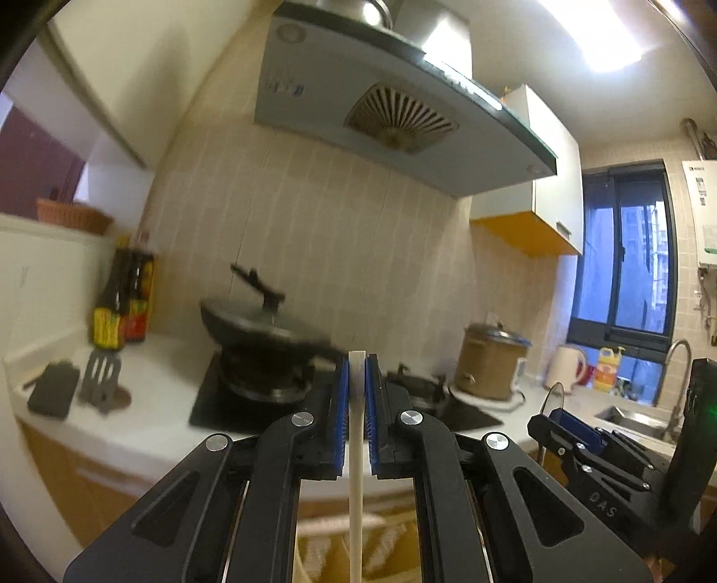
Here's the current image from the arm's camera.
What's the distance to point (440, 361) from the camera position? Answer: It's roughly 113.6 centimetres from the lens.
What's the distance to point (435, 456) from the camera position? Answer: It's roughly 6.2 centimetres from the lens.
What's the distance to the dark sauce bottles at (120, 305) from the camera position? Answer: It's roughly 45.3 centimetres from the lens.
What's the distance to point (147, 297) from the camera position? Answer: It's roughly 58.2 centimetres from the lens.
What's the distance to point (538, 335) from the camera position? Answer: It's roughly 120.8 centimetres from the lens.
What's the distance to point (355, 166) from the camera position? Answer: It's roughly 91.5 centimetres from the lens.
